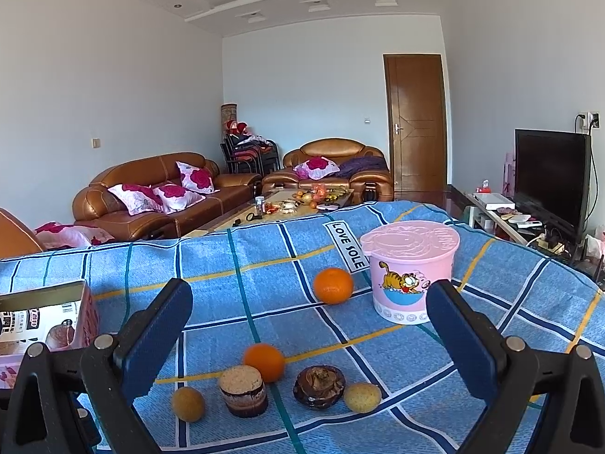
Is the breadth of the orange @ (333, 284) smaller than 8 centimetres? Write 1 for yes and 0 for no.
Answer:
1
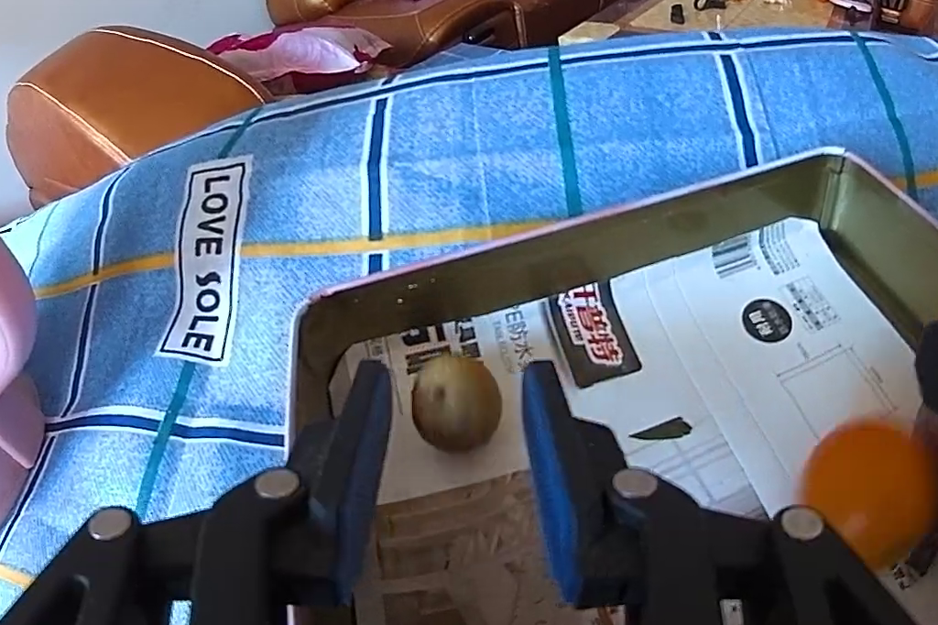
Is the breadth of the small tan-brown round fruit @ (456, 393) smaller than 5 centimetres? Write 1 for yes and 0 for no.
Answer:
1
